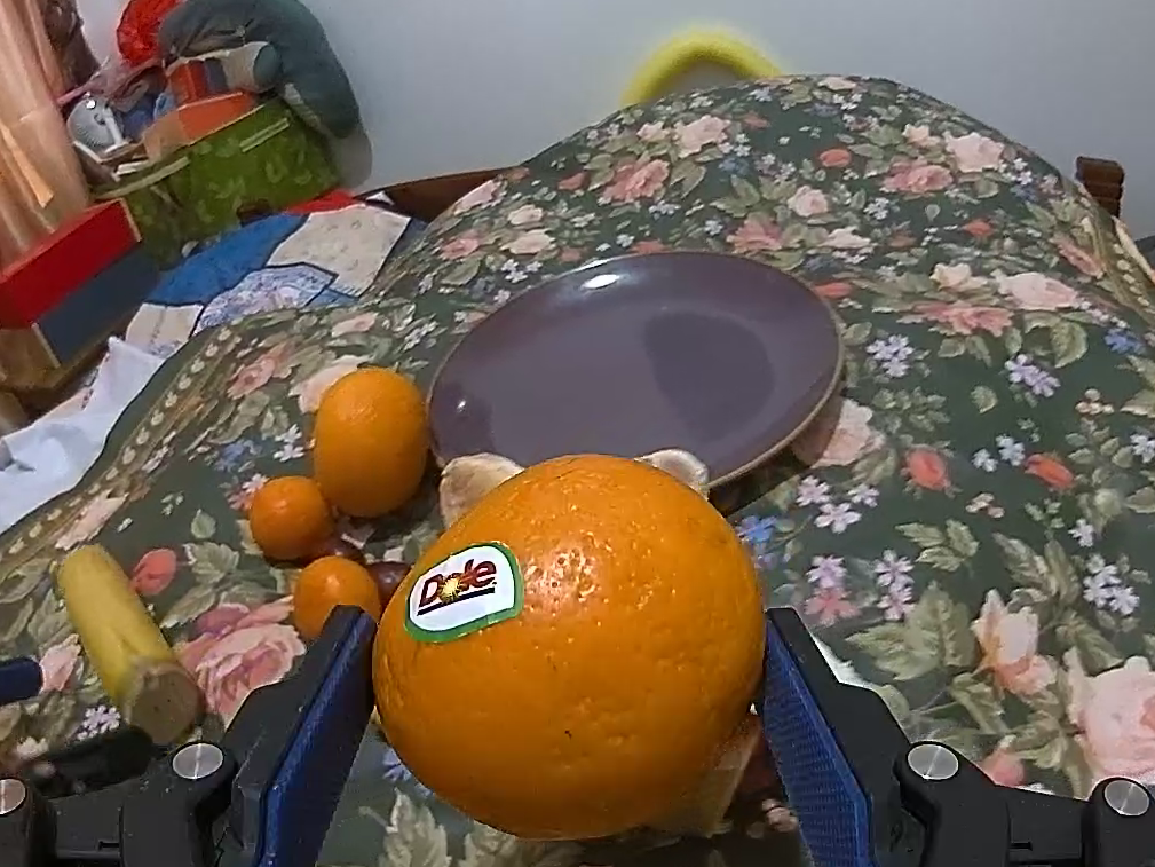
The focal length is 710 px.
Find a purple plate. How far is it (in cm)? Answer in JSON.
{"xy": [638, 365], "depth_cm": 34.3}
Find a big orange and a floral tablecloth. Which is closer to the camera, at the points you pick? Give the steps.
Big orange: at (612, 639), depth: about 9.0 cm
Floral tablecloth: at (979, 605), depth: about 19.8 cm
Comparison: 9.0 < 19.8
Answer: big orange
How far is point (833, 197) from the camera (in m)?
0.535
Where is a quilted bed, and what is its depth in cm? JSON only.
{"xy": [260, 273], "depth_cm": 101.1}
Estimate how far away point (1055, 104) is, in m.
1.105
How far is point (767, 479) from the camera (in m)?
0.265
